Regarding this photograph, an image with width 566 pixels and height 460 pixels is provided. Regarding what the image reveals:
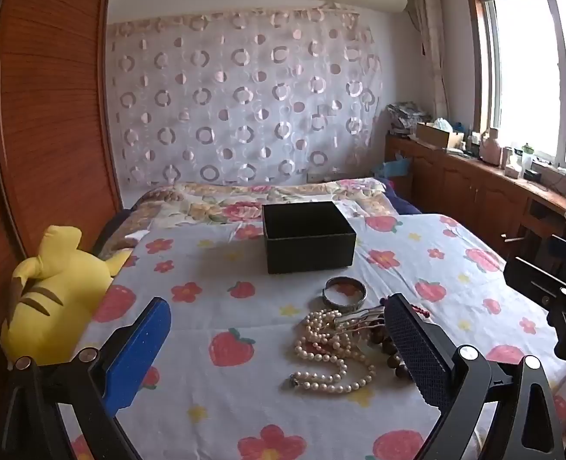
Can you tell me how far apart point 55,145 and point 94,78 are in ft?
1.451

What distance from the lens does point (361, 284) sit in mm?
341

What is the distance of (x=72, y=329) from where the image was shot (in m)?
0.412

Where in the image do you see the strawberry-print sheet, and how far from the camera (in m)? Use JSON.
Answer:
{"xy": [200, 361], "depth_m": 0.243}

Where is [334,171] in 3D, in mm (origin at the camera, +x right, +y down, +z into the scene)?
(452, -518, 2289)

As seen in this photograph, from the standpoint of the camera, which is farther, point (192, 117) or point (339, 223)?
point (192, 117)

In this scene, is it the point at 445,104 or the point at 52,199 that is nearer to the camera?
the point at 52,199

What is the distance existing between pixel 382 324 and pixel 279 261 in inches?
6.63

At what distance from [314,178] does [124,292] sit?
211.6 centimetres

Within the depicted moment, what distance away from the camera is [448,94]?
5.738ft

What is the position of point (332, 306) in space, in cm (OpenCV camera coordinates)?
(6.1, 9.4, 31.3)

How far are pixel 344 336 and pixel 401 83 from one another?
2.502 meters

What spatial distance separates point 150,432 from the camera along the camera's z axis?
0.162 meters

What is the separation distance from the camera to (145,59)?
63.13 inches

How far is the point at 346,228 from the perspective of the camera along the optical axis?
15.96 inches

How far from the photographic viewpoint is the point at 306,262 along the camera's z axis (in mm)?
378

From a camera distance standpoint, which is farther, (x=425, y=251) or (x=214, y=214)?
(x=214, y=214)

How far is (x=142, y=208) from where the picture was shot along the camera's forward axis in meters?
1.191
